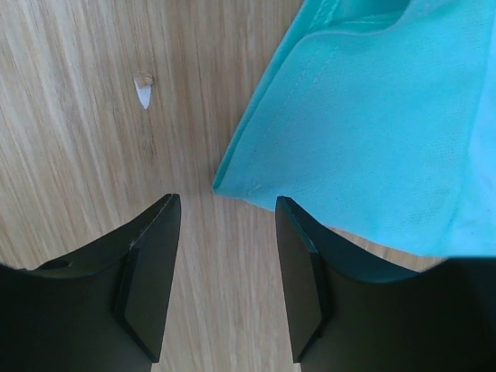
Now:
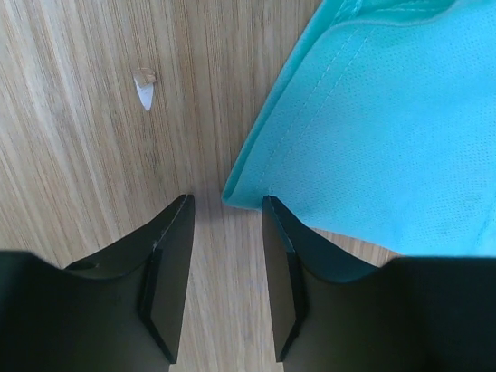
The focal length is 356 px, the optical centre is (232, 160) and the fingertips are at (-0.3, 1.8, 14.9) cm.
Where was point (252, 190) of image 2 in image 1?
[239, 181]
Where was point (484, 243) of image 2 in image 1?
[454, 233]
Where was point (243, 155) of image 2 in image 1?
[230, 149]
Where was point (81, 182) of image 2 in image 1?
[87, 172]
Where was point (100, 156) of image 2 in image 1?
[103, 149]
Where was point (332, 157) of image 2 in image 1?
[311, 152]
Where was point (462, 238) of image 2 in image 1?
[433, 228]
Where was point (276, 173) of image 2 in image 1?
[260, 166]
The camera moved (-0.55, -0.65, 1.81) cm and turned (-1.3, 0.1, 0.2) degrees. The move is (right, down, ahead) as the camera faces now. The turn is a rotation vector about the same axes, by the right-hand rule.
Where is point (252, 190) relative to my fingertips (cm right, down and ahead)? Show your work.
In image 1: (239, 181)
Lens distortion: small
Without the rotation = (239, 181) rotated by (1.3, -0.1, -0.2) degrees = (238, 173)
Disparity in y = 173 - 190 = -17 px
Pixels from centre = 173 - 160 = 13 px
Depth = (focal length * move down - pixels from centre * move ahead) / disparity = (356 * (-0.65) - 13 * 1.81) / (-17) = (-231.4 - 23.53) / (-17) = -254.93 / (-17) = 15.0 cm
Right of the camera = (x - centre x) * depth / focal length = (252 - 232) * 15.0 / 356 = 0.8 cm
Down from the camera = (y - centre y) * depth / focal length = (190 - 160) * 15.0 / 356 = 1.3 cm
Offset = (right, down, depth) - fingertips = (0.8, 1.3, 15.0) - (-0.3, 1.8, 14.9) = (1.1, -0.5, 0.1) cm
Between the fingers? yes
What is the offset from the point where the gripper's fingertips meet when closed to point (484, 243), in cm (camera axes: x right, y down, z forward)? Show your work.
In image 1: (454, 233)
Lens distortion: small
Without the rotation = (454, 233) rotated by (1.3, -0.1, -0.2) degrees = (452, 224)
Disparity in x = 452 - 484 = -32 px
Pixels from centre = 452 - 232 = 220 px
Depth = (focal length * move right - pixels from centre * move ahead) / disparity = (356 * (-0.55) - 220 * 1.81) / (-32) = (-195.8 - 398.2) / (-32) = -594 / (-32) = 18.6 cm
Right of the camera: about 13.4 cm
Down from the camera: about 4.4 cm
Offset = (right, down, depth) - fingertips = (13.4, 4.4, 18.6) - (-0.3, 1.8, 14.9) = (13.7, 2.6, 3.7) cm
Between the fingers? no
